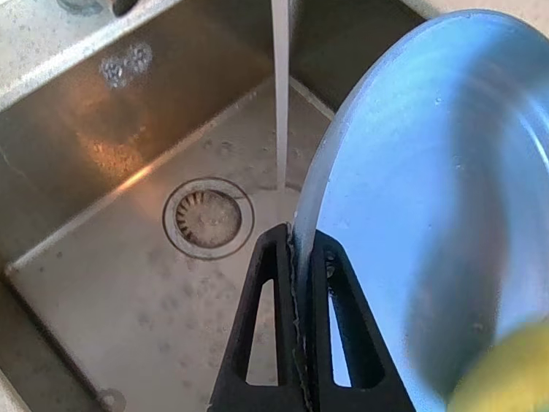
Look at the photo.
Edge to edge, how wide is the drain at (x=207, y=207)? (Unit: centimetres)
11.6cm
